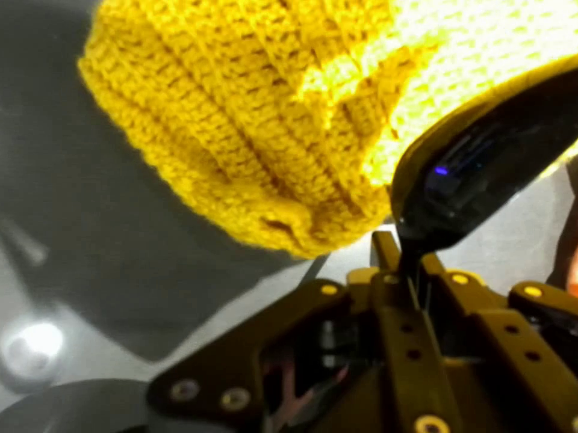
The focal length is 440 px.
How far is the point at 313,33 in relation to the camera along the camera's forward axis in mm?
183

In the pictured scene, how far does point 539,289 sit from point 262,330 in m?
0.076

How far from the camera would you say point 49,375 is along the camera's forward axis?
0.244 meters

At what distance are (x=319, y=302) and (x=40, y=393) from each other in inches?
8.16

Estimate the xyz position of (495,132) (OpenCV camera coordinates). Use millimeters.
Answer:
(51, -21, 106)

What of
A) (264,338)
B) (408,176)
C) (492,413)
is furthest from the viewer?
(408,176)

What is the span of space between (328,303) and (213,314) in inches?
5.35

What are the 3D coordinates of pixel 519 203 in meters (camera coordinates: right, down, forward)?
(0.120, -0.007, 0.221)

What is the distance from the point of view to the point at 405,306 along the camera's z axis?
11.1 centimetres

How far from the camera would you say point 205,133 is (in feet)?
0.647

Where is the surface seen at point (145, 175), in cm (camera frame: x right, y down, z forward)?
(-6.9, -2.0, 21.9)

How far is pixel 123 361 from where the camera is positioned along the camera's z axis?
9.55 inches

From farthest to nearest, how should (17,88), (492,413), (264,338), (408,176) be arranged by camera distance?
(17,88) → (408,176) → (264,338) → (492,413)

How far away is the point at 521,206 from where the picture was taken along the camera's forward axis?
0.222 metres

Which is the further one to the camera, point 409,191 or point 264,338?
point 409,191

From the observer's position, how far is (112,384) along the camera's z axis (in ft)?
0.807

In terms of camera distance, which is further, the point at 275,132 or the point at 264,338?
the point at 275,132

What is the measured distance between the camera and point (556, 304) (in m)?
0.109

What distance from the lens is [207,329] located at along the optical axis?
0.782 feet

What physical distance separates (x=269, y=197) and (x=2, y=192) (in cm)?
13.5

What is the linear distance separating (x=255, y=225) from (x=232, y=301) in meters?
0.069

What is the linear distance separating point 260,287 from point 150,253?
0.058 meters

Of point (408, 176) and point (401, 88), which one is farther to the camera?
point (401, 88)
